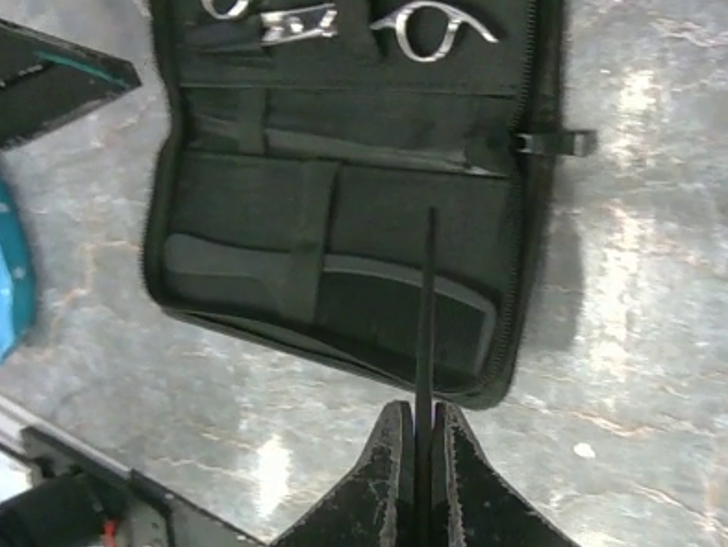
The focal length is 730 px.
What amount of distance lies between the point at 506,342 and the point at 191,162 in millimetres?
210

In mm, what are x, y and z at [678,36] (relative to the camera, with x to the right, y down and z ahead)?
(104, -78, 234)

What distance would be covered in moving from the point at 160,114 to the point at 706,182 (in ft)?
0.980

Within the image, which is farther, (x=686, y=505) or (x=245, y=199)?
(x=245, y=199)

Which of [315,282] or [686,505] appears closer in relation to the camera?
[686,505]

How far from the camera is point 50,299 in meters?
0.564

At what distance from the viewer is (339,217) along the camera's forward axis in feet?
1.130

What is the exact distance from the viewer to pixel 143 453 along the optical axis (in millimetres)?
539

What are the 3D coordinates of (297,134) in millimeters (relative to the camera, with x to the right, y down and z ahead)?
(-31, -65, 354)

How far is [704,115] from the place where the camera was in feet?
0.770

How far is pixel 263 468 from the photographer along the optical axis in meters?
0.447

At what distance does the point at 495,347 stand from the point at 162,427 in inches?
11.96

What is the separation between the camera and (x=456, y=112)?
11.33 inches

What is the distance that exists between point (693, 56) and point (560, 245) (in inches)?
3.28

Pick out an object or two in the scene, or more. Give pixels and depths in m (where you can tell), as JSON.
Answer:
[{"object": "long black comb", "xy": [428, 299]}, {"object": "open case", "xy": [534, 95], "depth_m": 0.263}]

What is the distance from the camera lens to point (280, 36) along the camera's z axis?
333 millimetres

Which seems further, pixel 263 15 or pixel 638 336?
pixel 263 15

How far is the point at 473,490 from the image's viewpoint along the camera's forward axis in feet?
0.312
